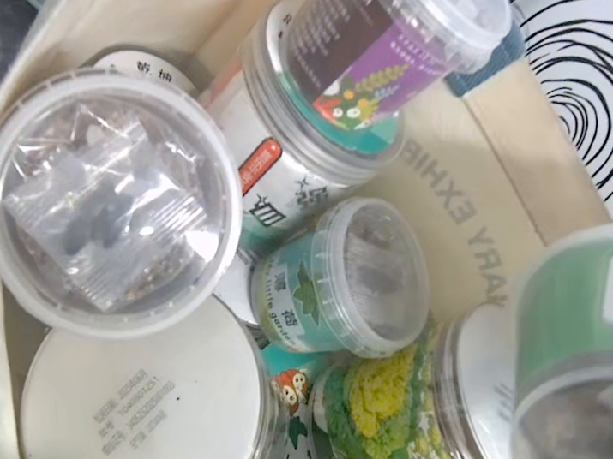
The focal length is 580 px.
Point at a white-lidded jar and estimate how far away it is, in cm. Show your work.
Location: (114, 202)
Opposite edges: (79, 331), (142, 79)
Apparent size = √((142 − 79)² + (331 − 79)²) = 260 px
Physical size ≈ 6.6 cm
Depth = focal length × physical size ÷ apparent size = 580 × 6.6 ÷ 260 = 14.7 cm
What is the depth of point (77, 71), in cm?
14.7
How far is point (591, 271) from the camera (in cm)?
17.6
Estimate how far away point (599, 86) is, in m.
0.773
